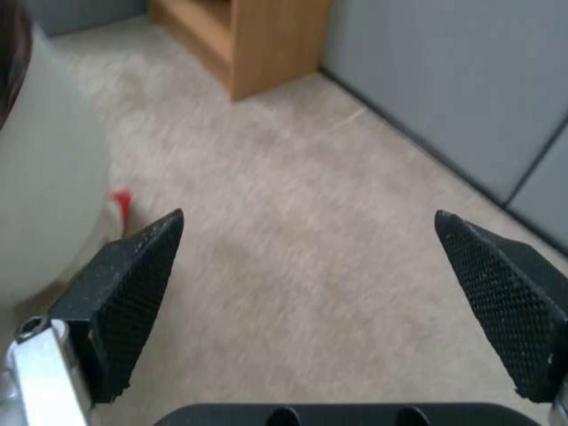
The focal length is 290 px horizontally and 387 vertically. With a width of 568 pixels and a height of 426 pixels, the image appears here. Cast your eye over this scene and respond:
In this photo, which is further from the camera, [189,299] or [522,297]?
[189,299]

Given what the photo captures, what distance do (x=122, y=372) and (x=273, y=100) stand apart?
2.169ft

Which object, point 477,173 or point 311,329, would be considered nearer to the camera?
point 311,329

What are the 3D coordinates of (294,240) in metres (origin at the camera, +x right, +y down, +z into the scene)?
(0.019, 0.033, 0.475)

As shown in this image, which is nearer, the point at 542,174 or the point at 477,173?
the point at 542,174

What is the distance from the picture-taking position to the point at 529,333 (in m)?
0.077

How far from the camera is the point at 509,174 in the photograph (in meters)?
0.547

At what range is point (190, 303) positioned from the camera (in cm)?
40.7

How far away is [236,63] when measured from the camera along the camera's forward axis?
2.061 ft

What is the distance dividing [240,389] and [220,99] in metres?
0.483

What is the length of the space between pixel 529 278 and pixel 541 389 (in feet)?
0.069

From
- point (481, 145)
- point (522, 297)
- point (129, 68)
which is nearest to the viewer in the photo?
point (522, 297)

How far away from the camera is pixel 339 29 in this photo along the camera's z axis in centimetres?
73.6

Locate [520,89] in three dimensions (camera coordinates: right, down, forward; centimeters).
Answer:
(40.9, -16.1, 49.0)

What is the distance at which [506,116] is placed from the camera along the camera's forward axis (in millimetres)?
519

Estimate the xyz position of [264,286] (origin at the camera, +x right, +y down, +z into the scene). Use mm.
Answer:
(-28, 81, 435)

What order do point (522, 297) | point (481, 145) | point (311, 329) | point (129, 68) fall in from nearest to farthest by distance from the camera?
point (522, 297) → point (311, 329) → point (481, 145) → point (129, 68)

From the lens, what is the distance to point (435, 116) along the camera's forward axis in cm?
62.0

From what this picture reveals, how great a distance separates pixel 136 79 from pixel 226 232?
0.395m

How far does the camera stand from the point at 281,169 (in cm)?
56.3

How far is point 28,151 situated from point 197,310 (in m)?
0.245

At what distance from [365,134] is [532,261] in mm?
623

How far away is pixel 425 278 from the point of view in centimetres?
47.7
